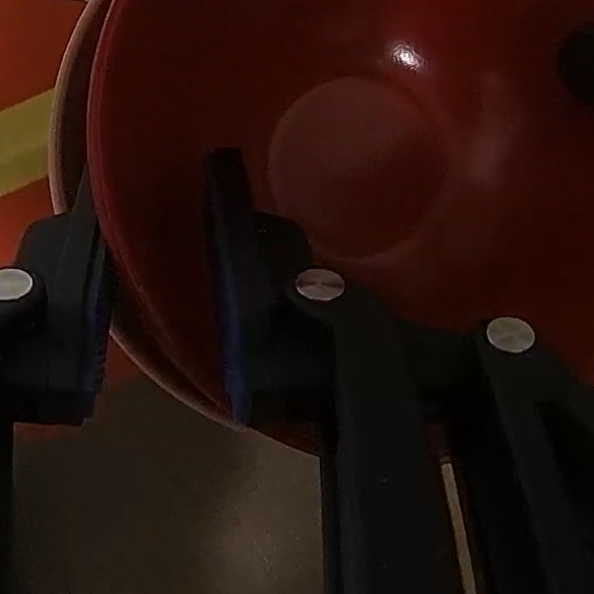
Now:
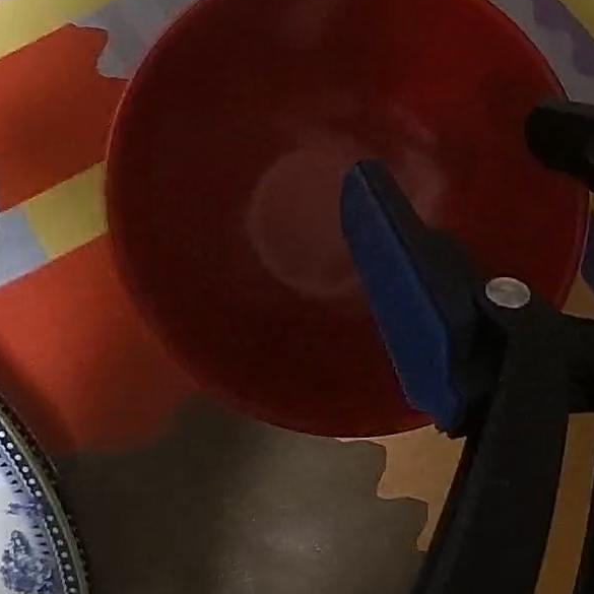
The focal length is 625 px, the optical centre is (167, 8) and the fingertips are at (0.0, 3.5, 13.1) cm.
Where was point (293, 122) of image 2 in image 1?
[301, 42]
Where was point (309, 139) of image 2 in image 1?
[317, 63]
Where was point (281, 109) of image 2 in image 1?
[287, 26]
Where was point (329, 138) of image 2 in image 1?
[339, 63]
